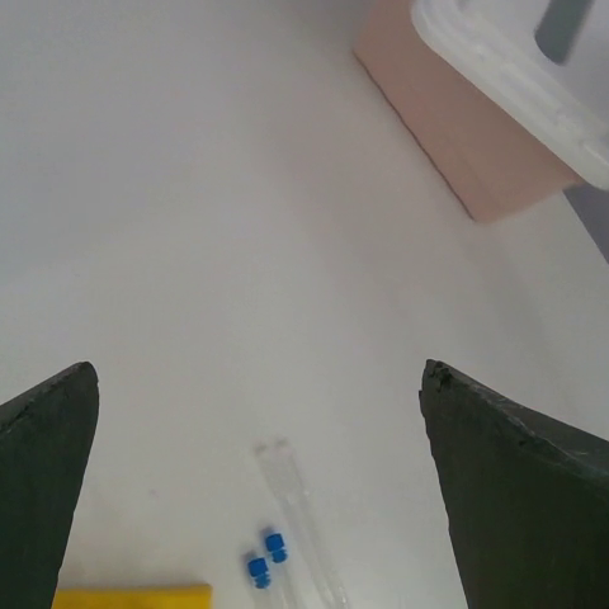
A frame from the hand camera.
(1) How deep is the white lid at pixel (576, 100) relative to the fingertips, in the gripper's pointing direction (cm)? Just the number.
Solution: 30.5
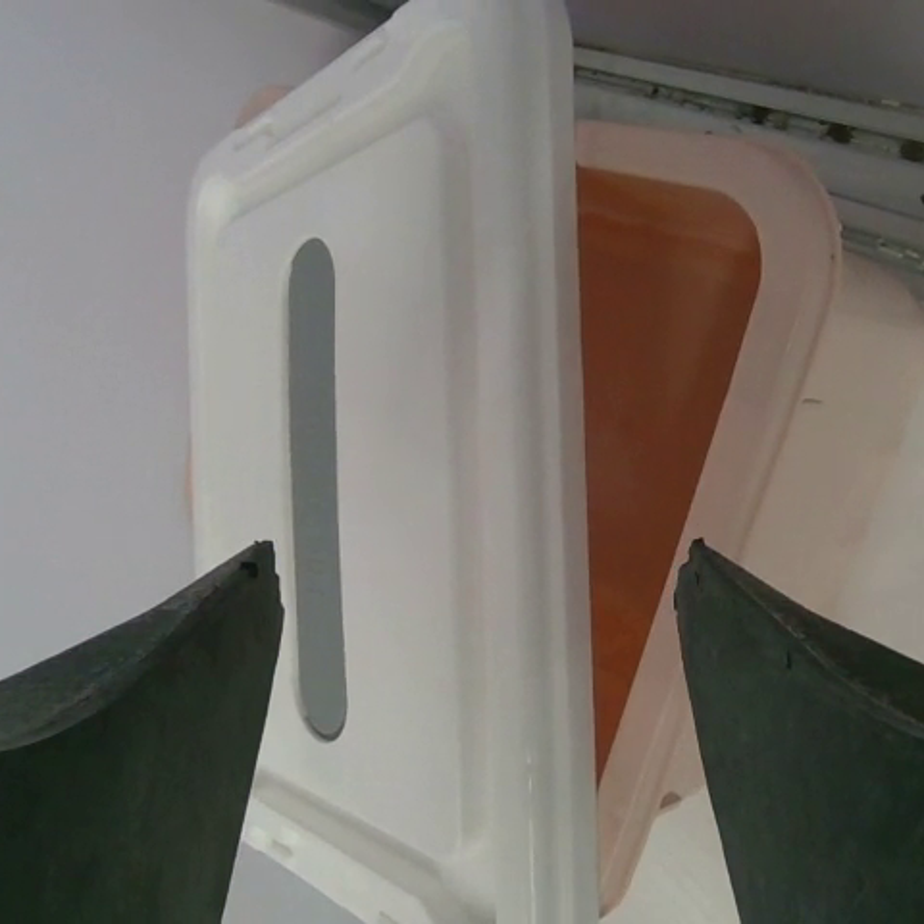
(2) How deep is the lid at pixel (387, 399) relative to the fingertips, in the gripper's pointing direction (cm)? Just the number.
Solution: 9.0
